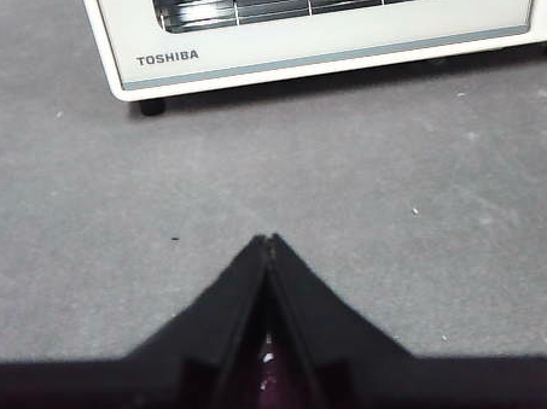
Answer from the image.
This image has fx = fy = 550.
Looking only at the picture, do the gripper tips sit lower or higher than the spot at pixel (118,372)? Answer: higher
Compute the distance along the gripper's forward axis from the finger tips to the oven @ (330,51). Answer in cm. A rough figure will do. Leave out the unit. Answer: 28
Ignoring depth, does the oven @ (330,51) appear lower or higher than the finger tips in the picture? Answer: higher
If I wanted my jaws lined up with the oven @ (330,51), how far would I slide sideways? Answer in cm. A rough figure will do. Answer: 4 right
